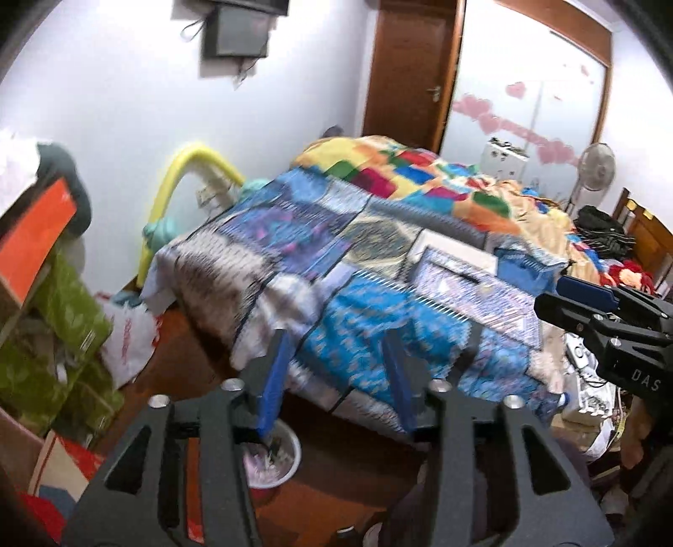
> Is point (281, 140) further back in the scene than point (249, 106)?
yes
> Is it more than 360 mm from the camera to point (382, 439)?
yes
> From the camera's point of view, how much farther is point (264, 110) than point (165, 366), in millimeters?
613
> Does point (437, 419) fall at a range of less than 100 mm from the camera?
yes
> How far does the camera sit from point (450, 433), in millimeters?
64
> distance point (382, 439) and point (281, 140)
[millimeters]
1844
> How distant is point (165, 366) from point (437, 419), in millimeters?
985
